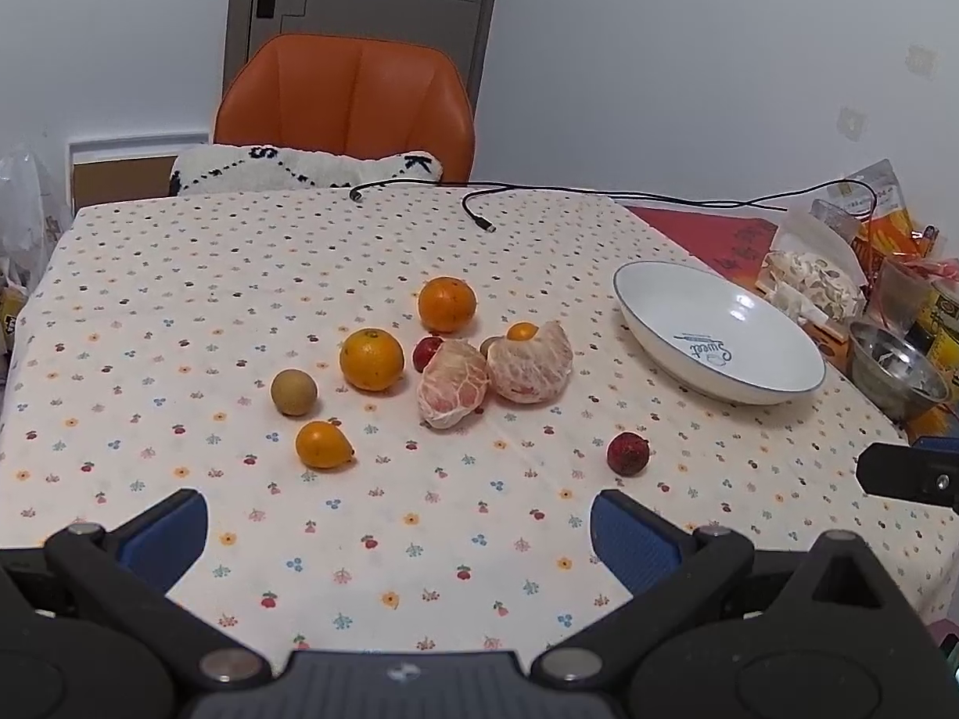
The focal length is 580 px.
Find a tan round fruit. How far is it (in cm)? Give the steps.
Location: (292, 390)
Opposite edges: (289, 416), (297, 369)
Size in pixels = sqrt((297 - 289)^2 + (416 - 369)^2) = 48 px
Physical size: about 2.7 cm
Distance from the camera = focal length * physical size / size in pixels = 580 * 2.7 / 48 = 32.6 cm
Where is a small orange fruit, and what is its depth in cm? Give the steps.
Location: (448, 302)
Opposite edges: (418, 304), (475, 304)
Size in pixels = 475 - 418 = 57 px
Physical size: about 4.2 cm
Distance from the camera = focal length * physical size / size in pixels = 580 * 4.2 / 57 = 42.7 cm
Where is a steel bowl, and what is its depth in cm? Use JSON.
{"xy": [896, 386], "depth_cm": 39.9}
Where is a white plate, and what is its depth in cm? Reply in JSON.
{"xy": [722, 340], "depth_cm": 48.1}
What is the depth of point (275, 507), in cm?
27.6
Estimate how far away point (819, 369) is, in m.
0.40
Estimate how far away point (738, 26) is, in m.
0.95
